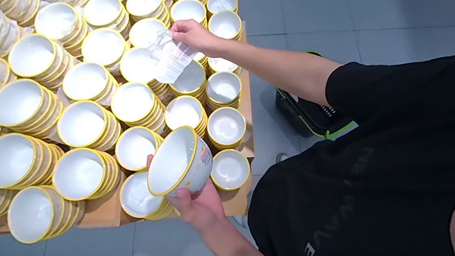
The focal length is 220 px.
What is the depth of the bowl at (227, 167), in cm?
69.2
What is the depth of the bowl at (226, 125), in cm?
70.4
